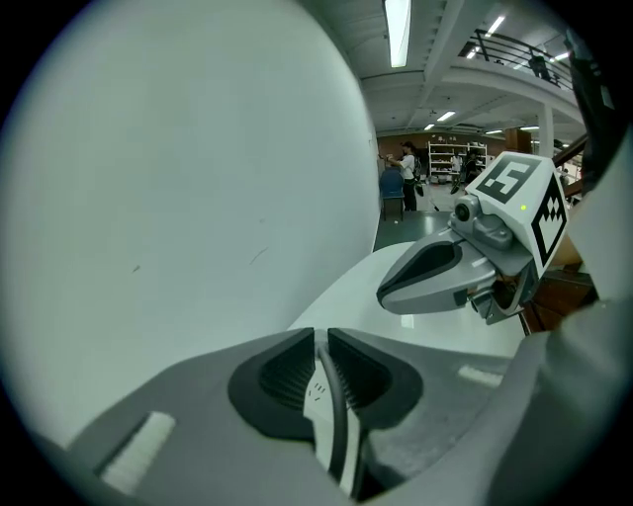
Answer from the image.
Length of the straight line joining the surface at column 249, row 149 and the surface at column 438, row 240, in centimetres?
About 30.3 centimetres
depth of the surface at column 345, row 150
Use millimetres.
About 692 millimetres
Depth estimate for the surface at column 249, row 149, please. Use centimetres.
About 20.9 centimetres
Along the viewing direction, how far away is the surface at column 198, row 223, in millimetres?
About 153 millimetres
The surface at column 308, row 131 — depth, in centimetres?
About 36.6 centimetres
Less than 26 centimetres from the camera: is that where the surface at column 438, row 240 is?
Yes
